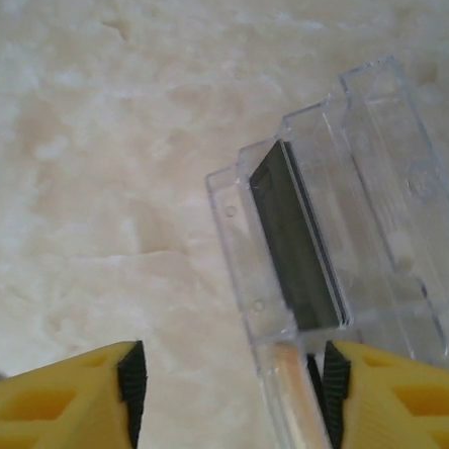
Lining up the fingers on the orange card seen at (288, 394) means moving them 3.2 cm right and 12.4 cm down.
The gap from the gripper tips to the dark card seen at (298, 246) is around 9.4 cm.
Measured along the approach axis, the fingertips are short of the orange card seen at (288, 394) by 9.2 cm.
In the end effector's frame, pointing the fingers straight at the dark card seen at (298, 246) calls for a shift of 3.0 cm right and 2.1 cm down.
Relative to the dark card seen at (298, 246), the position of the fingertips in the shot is lower.
